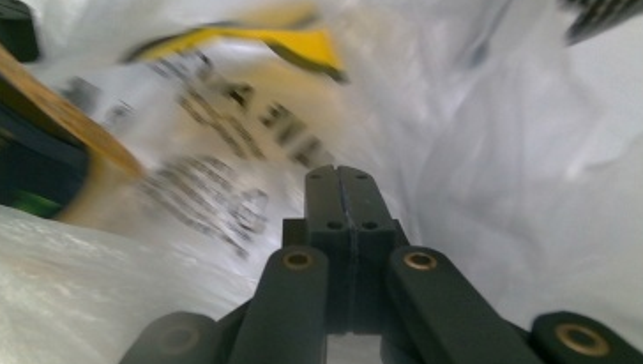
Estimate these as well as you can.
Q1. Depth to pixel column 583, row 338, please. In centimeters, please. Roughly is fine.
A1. It's roughly 6 centimeters from the lens.

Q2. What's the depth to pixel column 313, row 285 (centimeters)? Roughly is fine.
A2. I'd say 6 centimeters.

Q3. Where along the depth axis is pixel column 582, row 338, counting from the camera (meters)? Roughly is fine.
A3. 0.06 meters, roughly.

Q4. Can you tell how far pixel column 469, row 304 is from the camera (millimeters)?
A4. 61 millimeters or so.

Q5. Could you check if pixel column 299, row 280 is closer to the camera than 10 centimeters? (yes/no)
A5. yes

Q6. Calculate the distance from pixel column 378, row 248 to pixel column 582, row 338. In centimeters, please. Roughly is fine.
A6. They're about 4 centimeters apart.

